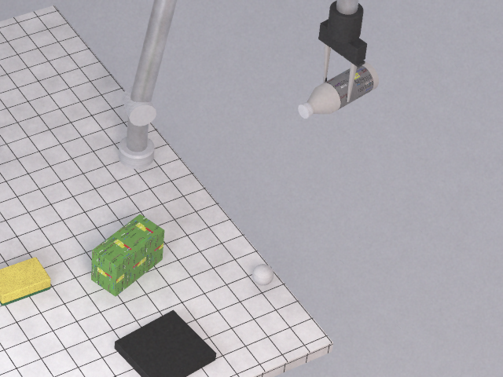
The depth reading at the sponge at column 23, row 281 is 3.0 m.
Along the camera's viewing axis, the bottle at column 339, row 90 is 3.3 m out.
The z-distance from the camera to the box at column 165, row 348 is 3.0 m.
